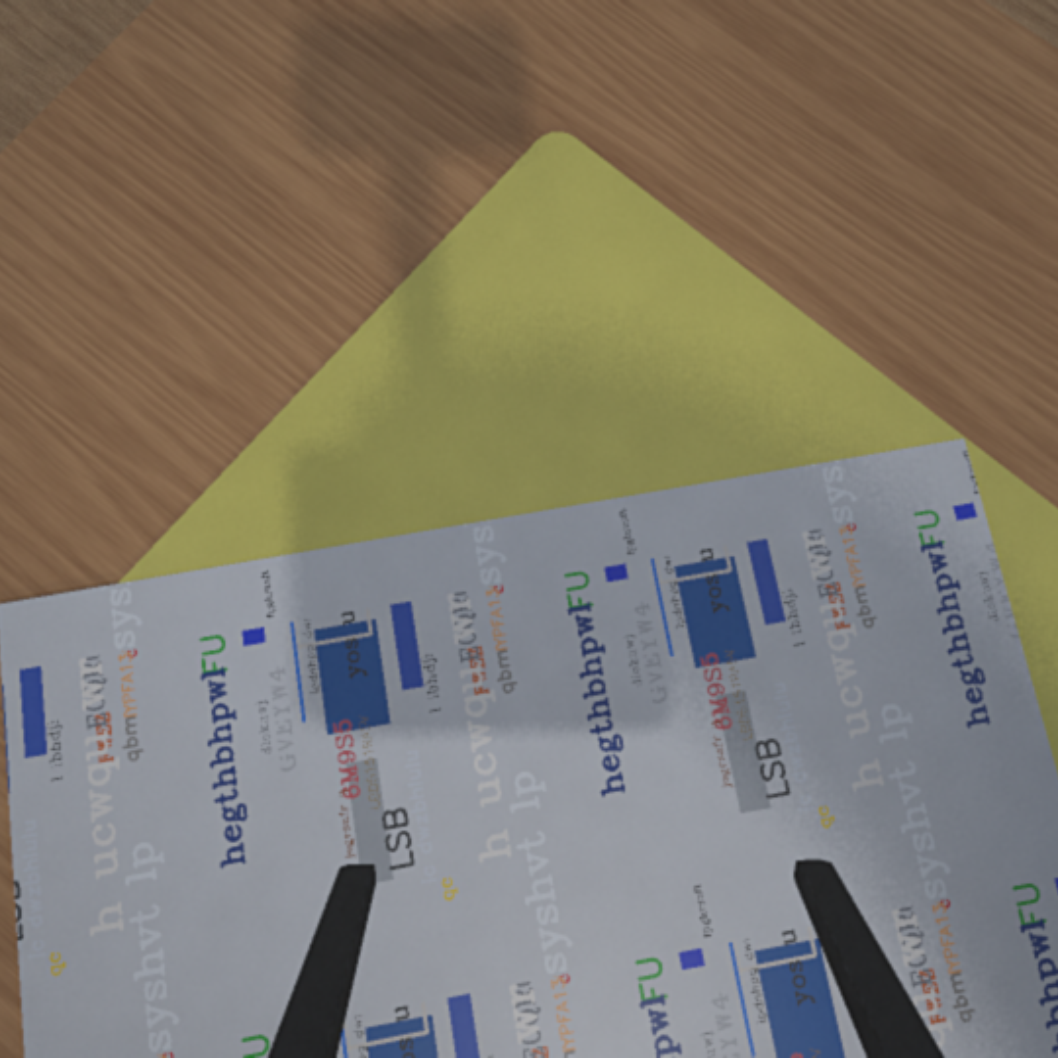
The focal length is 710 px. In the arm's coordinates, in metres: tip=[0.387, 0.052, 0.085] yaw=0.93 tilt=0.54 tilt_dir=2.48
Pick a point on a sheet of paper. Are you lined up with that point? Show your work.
Sheet of paper: at (557, 784)
Going straight down, the gripper lands at: (562, 790)
Offset right in the image ≈ -0.002 m
Offset up in the image ≈ 0.002 m
Image right, in the arm's axes = (cos(yaw), sin(yaw)) = (cos(0.93), sin(0.93)) = (0.598, 0.802)
Image up, in the arm's axes = (-sin(yaw), cos(yaw)) = (-0.802, 0.598)
Move = offset right × image right + offset up × image up = -0.002 × (0.598, 0.802) + 0.002 × (-0.802, 0.598) = (-0.003, 0.000) m
Goal = tip + move = (0.387, 0.052) + (-0.003, 0.000) = (0.384, 0.052) m
Distance to move = √((-0.003)² + 0.000²) = 0.003 m
Lined up (within 0.02 m)? 0.003 < 0.02, so yes
